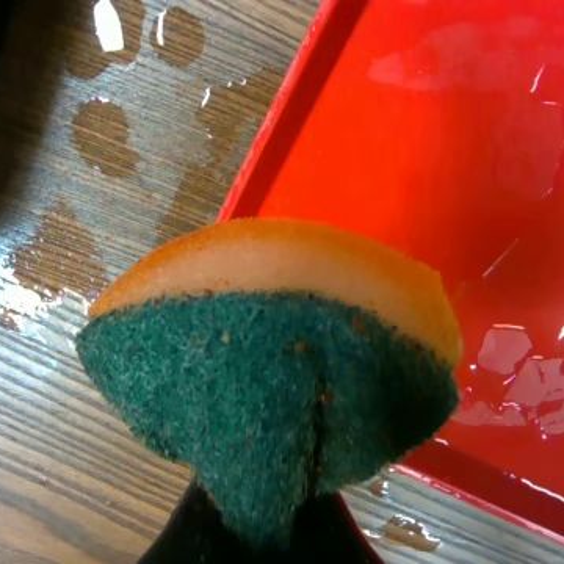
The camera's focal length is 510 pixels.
How much should the end effector move right or left, up or down, and forward or back to get to the wet red tray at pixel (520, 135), in centimeters?
right: 9.1, then up: 4.0, then forward: 11.4
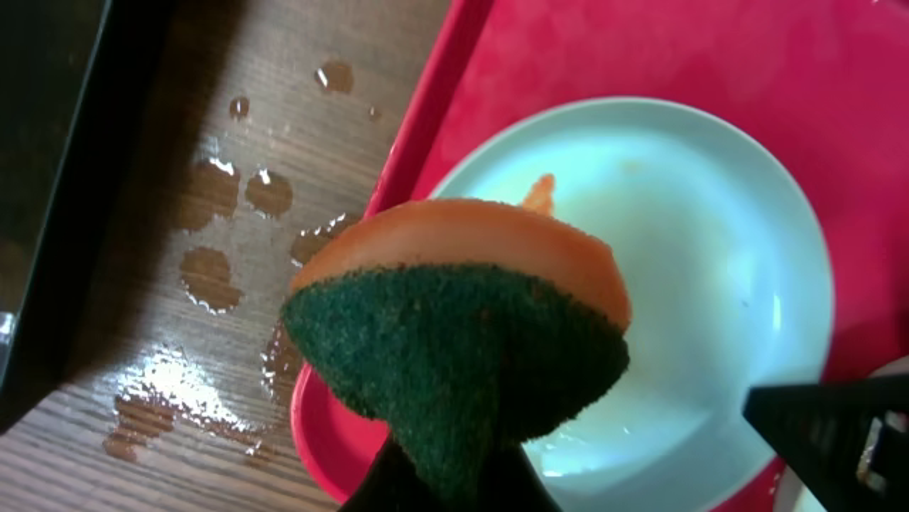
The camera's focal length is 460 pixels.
How much should the end effector move right or left, up or down, and forward or back to get to the wet red tray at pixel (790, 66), in centimeters?
right: 14.2, then up: 6.0, then forward: 13.8
